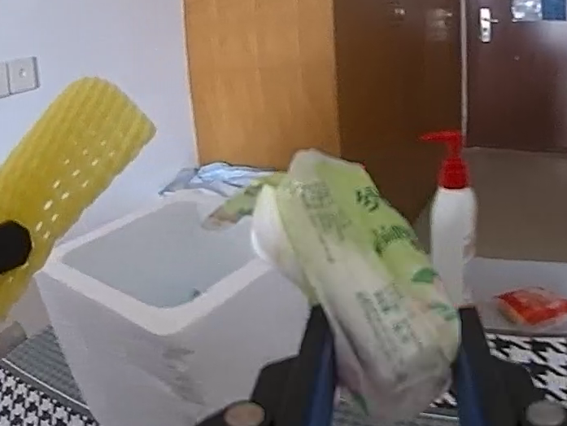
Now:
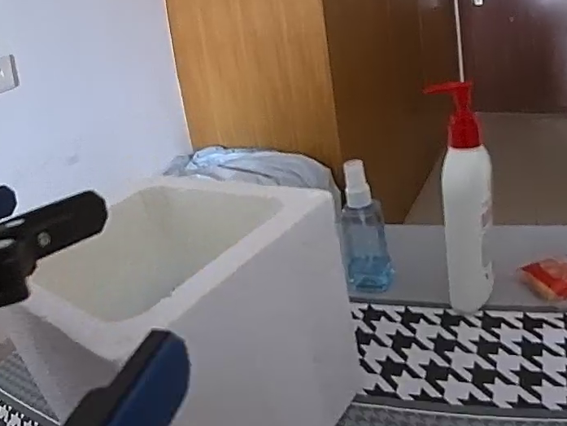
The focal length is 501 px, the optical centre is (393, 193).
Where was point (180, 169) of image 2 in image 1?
[185, 181]
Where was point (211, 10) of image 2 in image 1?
[228, 31]
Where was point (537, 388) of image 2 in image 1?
hidden
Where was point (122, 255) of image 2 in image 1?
[152, 257]
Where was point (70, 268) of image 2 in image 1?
[108, 264]
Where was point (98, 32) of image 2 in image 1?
[118, 43]
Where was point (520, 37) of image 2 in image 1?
[523, 76]
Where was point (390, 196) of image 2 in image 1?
hidden
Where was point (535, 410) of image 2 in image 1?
hidden
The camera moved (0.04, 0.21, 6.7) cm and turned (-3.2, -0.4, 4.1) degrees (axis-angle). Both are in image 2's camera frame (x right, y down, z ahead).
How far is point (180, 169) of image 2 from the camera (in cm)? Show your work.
Same point in image 1: (185, 181)
Lens distortion: too large to triangulate
Depth ≈ 160.9 cm
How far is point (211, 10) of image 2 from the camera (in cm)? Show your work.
Same point in image 1: (228, 31)
Lens distortion: too large to triangulate
Depth ≈ 149.0 cm
